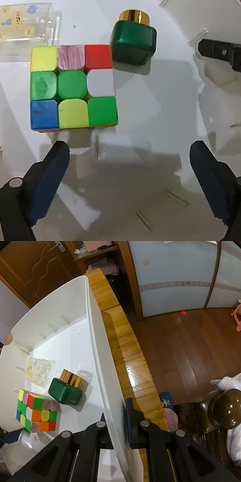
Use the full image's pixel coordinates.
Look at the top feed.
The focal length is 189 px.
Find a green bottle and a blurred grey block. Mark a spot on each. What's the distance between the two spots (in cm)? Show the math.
Green bottle: at (134, 40), depth: about 14.8 cm
Blurred grey block: at (124, 150), depth: about 16.5 cm
Difference in the image plane: about 9.5 cm
Depth difference = 16.5 - 14.8 = 1.7 cm
Total distance = sqrt(difference in the image plane^2 + depth difference^2) = sqrt(9.5^2 + 1.7^2) = 9.7 cm
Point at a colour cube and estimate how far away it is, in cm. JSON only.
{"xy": [73, 88], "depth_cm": 11.2}
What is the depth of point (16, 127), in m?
0.144
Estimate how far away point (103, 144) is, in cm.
16.2
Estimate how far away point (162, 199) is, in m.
0.160
